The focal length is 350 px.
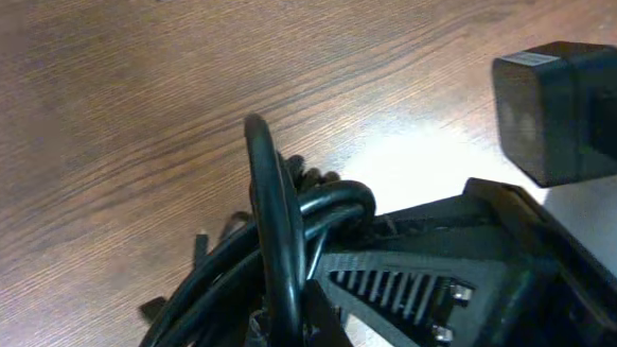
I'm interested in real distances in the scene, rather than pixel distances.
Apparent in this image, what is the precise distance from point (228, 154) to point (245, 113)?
0.121 ft

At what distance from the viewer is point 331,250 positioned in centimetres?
13.4

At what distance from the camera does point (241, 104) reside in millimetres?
283

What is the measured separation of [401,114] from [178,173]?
0.692ft

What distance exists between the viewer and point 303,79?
298mm

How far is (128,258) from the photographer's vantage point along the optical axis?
0.266 meters

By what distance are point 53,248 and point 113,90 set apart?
126 mm

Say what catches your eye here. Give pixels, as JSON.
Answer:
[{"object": "cords", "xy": [277, 249]}]

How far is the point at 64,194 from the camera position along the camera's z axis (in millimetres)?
246

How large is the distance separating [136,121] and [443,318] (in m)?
0.241

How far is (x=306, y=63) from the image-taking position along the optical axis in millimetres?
297

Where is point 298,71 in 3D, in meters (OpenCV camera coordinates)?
(-0.009, -0.087, 0.296)

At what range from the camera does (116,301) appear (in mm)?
266

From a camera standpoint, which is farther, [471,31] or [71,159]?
[471,31]

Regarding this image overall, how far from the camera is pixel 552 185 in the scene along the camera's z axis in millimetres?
112

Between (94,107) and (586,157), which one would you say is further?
(94,107)

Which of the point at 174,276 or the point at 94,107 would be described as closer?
the point at 94,107

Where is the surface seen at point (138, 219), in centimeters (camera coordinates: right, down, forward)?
(-13.4, 3.6, 26.5)
